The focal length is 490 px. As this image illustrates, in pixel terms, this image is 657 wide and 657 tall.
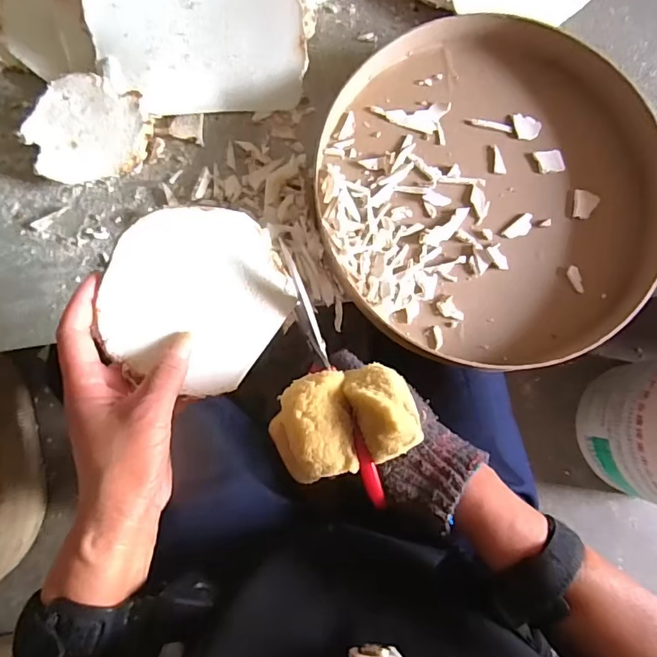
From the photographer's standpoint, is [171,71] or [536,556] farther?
[171,71]

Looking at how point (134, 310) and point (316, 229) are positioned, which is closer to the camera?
point (134, 310)

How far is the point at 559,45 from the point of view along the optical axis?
0.42 m

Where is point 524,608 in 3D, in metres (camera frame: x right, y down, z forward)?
(0.114, 0.162, 0.278)

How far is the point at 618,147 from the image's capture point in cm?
42.7

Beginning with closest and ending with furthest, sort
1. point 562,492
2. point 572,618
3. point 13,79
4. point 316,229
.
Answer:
point 572,618 < point 316,229 < point 13,79 < point 562,492

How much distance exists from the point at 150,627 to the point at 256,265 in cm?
22.4

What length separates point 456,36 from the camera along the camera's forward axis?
0.44 meters

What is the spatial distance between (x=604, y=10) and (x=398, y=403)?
0.47 m

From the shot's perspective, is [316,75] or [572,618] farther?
[316,75]

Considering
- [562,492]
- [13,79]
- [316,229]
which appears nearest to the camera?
[316,229]

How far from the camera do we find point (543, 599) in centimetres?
27.5

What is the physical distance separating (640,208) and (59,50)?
0.53 meters

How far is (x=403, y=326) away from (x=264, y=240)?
0.15m

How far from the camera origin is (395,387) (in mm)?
286

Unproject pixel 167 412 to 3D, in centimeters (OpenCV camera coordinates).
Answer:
(-9.4, 4.9, 29.1)

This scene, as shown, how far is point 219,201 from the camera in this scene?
0.44 meters

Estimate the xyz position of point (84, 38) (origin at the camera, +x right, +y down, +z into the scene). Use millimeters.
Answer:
(-206, -245, 420)

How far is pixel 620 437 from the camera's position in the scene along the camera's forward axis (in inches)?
30.50

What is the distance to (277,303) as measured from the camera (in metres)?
0.34

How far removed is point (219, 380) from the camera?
0.32 metres

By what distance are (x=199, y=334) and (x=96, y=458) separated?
3.72 inches

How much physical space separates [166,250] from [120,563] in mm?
189
